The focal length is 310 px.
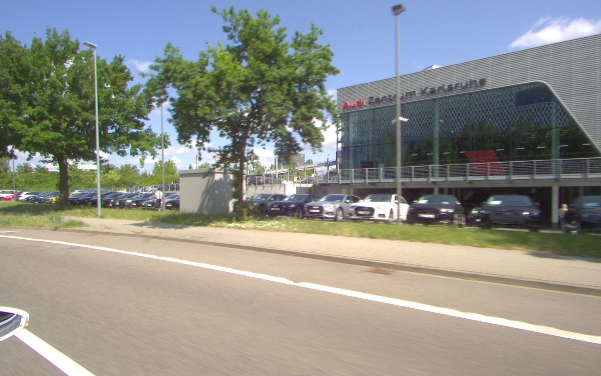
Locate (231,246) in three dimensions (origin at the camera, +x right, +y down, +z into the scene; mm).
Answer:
(-2057, 1512, 9119)

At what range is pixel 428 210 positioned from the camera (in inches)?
469

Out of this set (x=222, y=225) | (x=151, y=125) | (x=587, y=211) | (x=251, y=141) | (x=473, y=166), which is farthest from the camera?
(x=151, y=125)

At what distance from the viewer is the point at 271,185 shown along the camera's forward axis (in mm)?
36600

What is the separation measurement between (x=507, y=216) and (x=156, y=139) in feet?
84.6

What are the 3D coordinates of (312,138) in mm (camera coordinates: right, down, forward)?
(503, -2292, 13335)

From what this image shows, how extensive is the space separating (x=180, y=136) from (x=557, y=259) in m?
12.7

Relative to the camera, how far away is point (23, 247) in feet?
30.5

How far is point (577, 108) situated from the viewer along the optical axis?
70.0 ft

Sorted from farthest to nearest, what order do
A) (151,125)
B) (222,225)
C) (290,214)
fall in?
(151,125), (290,214), (222,225)

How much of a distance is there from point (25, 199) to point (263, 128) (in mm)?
35770

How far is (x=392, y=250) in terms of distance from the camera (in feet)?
25.3

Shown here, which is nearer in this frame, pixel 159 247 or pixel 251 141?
pixel 159 247

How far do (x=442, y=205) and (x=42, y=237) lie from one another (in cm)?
1540

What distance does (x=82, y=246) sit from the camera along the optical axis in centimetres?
936

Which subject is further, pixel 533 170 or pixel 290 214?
pixel 533 170

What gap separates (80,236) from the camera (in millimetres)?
11802

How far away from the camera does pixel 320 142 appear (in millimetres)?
13865

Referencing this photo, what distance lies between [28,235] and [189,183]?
348 inches

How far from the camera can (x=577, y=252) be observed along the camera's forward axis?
685 cm

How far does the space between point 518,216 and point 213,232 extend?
10.7m

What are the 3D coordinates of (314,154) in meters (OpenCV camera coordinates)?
(0.60, -1.66, 13.58)
